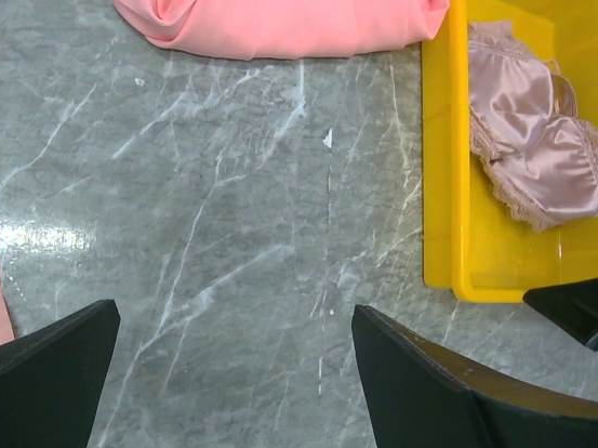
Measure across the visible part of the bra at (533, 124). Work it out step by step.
Actual span ≈ 19.5 cm
Opposite edges: (532, 53), (535, 230)
Span in pixels = √((535 - 532)² + (230 - 53)²) = 177 px
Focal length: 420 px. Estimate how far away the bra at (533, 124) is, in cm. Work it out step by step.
Depth = focal length · actual span / span in pixels = 420 · 19.5 / 177 = 46.3 cm
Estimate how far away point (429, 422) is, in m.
0.09
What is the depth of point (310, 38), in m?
0.37
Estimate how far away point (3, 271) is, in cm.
29.4
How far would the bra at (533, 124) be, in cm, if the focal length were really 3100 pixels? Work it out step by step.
Depth = focal length · actual span / span in pixels = 3100 · 19.5 / 177 = 341.5 cm
